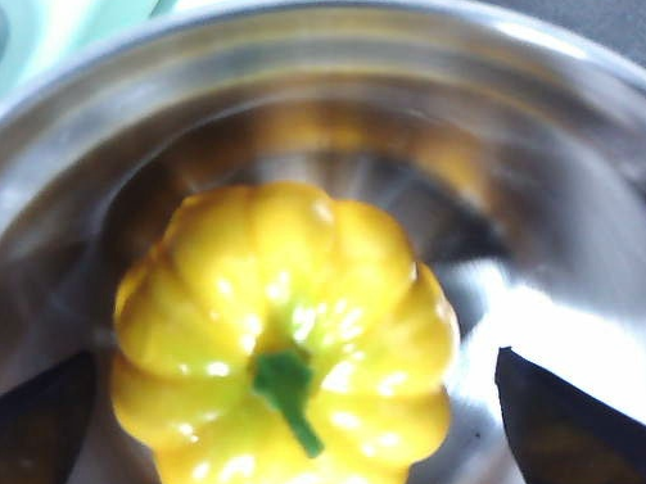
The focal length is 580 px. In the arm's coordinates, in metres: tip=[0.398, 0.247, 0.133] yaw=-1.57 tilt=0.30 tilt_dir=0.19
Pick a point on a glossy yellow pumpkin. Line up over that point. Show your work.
Glossy yellow pumpkin: pixel (283, 423)
Going straight down, the gripper lands at: (299, 368)
Offset right in the image ≈ -0.003 m
Offset up in the image ≈ -0.008 m
Image right, in the arm's axes = (cos(yaw), sin(yaw)) = (cos(-1.57), sin(-1.57)) = (0.001, -1.000)
Image up, in the arm's axes = (-sin(yaw), cos(yaw)) = (1.000, 0.001)
Move = offset right × image right + offset up × image up = -0.003 × (0.001, -1.000) + (-0.008) × (1.000, 0.001) = (-0.008, 0.003) m
New position = tip + move = (0.398, 0.247) + (-0.008, 0.003) = (0.390, 0.250) m
Length of the move = √((-0.008)² + 0.003²) = 0.009 m
Already lined up (within 0.02 m)? 0.009 < 0.02, so yes
